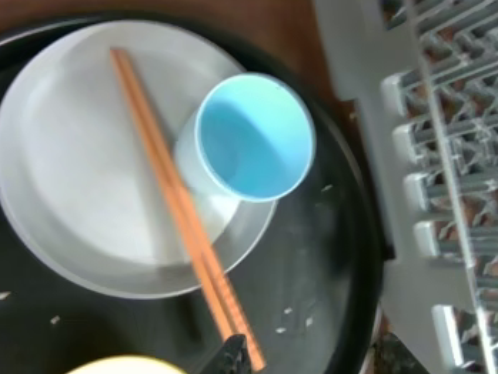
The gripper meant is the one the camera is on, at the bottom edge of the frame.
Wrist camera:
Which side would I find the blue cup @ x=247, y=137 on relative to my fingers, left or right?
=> left
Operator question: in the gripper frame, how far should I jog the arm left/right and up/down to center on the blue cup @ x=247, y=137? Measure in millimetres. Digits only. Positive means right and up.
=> [-49, -38]
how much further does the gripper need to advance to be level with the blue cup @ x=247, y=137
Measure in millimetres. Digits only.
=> 245
